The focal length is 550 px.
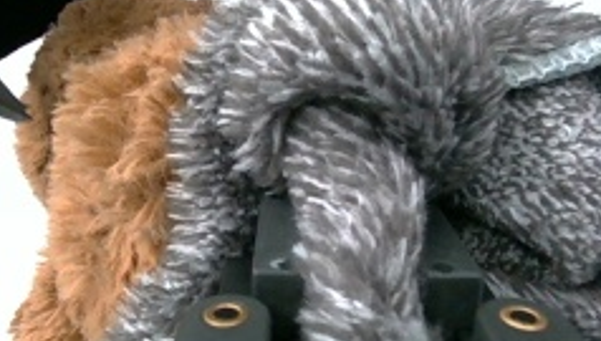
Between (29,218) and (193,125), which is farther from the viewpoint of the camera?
(29,218)

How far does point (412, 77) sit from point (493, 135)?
0.019 metres

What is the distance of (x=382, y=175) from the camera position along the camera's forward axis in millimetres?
81

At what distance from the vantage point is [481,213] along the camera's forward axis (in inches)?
3.77

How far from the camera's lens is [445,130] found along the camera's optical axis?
0.085 metres

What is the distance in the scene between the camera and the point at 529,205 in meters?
0.091

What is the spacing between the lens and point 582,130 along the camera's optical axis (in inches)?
3.67

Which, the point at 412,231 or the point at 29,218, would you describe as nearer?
the point at 412,231

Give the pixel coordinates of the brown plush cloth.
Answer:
(99, 160)

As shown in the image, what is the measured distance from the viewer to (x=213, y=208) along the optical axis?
0.320 ft

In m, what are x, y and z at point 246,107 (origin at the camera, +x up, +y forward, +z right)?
(0.010, 0.087, -0.009)

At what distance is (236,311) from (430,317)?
0.028m

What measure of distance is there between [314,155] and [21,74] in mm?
472

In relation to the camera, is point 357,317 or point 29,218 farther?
point 29,218

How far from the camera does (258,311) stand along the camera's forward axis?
7.1 cm

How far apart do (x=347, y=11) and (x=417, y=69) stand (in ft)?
0.045

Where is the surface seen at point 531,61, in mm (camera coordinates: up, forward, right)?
(19, 97, 40)

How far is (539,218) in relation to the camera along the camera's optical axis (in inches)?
3.56
